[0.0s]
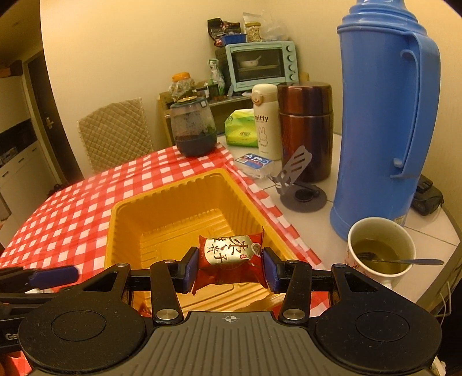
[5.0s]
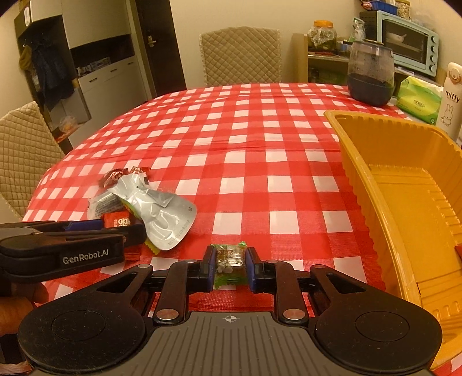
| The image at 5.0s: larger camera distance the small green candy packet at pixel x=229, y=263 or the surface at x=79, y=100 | The surface at x=79, y=100 |
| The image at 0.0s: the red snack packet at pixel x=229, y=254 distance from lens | 130mm |
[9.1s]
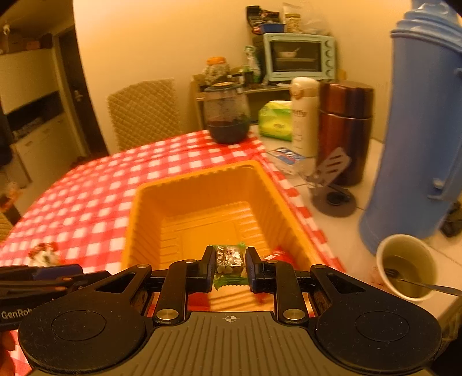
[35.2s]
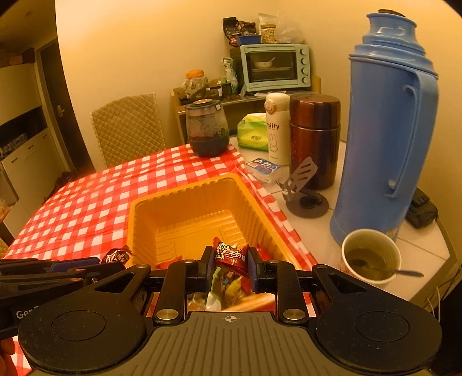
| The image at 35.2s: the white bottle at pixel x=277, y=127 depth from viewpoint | 498mm |
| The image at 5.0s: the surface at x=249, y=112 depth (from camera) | 404mm |
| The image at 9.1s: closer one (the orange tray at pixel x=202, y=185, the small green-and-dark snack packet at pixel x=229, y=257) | The small green-and-dark snack packet |
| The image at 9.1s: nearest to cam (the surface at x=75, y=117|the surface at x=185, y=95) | The surface at x=185, y=95 |
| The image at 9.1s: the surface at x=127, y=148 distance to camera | 1204mm |
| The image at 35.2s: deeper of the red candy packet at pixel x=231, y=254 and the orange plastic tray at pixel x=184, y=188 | The orange plastic tray |
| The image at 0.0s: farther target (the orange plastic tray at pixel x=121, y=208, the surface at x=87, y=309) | The orange plastic tray at pixel x=121, y=208 |
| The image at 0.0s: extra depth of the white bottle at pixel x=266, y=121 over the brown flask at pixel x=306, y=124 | 104mm |
